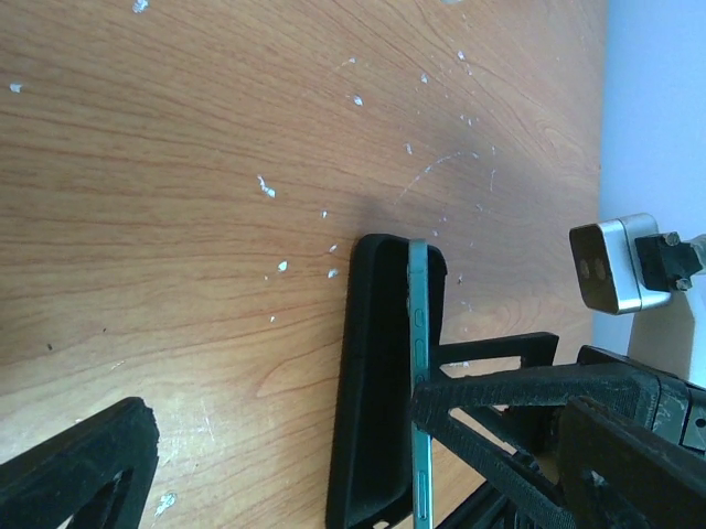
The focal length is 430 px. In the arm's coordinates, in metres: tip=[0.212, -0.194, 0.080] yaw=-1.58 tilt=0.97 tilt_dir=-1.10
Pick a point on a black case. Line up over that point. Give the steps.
Black case: pixel (371, 454)
Going straight down, the gripper lands at: (177, 368)
Offset right in the picture ≈ 0.097 m
Offset up in the picture ≈ -0.063 m
Picture right, in the arm's axes = (cos(yaw), sin(yaw)) = (cos(-1.58), sin(-1.58)) = (-0.009, -1.000)
Picture up, in the arm's axes = (-sin(yaw), cos(yaw)) = (1.000, -0.009)
Move = offset right × picture right + offset up × picture up = 0.097 × (-0.009, -1.000) + (-0.063) × (1.000, -0.009) = (-0.064, -0.096) m
New position = tip + move = (0.212, -0.194) + (-0.064, -0.096) = (0.148, -0.290) m
Length of the move = √((-0.064)² + (-0.096)²) = 0.115 m
Lined up before the move (within 0.02 m)? 0.115 ≥ 0.02, so no
